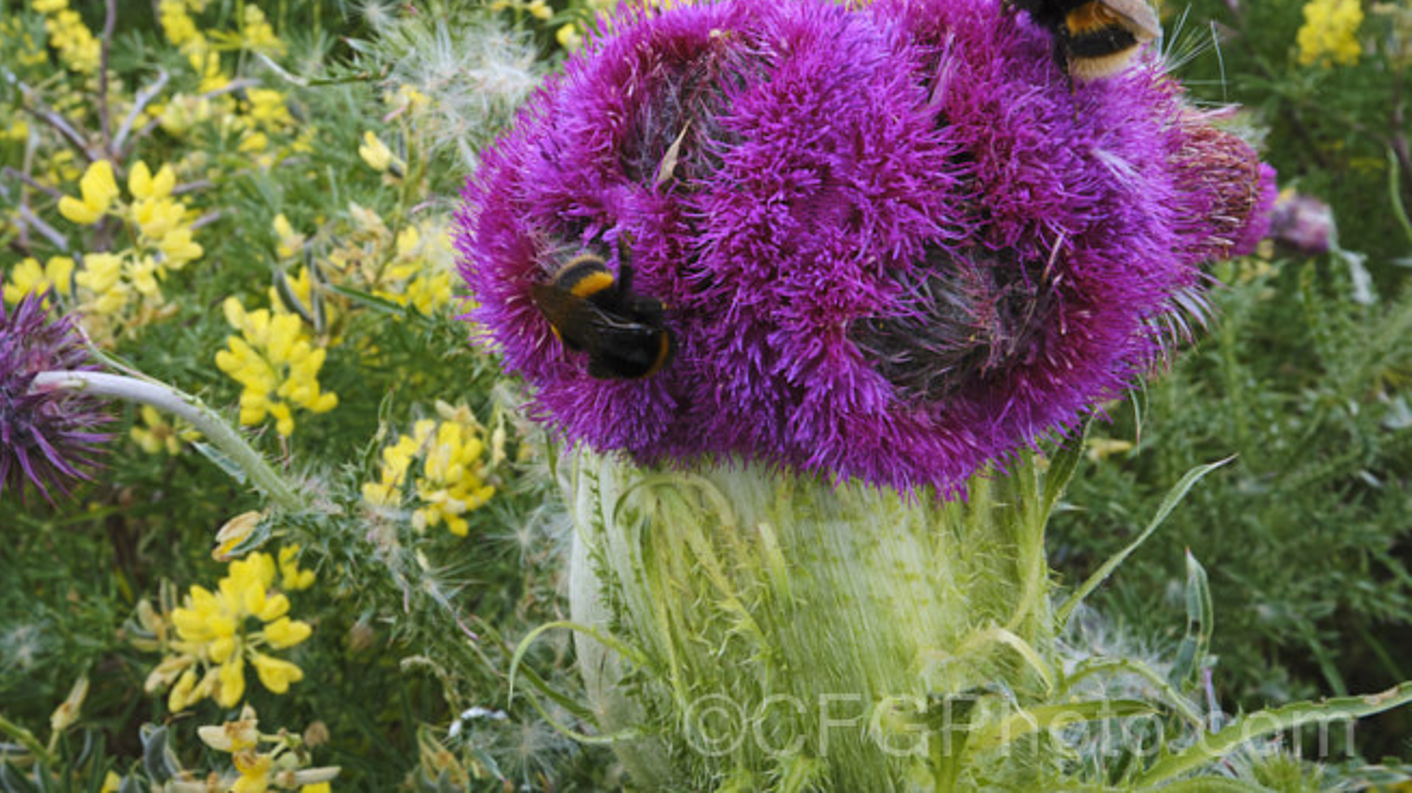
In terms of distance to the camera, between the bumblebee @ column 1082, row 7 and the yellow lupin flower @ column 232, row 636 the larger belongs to the yellow lupin flower.
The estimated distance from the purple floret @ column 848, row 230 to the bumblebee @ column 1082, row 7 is 5.0 centimetres.
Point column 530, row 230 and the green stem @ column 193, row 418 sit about 7.4 centimetres from each other.
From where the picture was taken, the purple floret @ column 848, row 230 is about 19.0 centimetres away.
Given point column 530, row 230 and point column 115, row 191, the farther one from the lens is point column 115, row 191.
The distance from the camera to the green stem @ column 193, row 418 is 22.4 centimetres.
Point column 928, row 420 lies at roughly 19.6 centimetres from the camera.
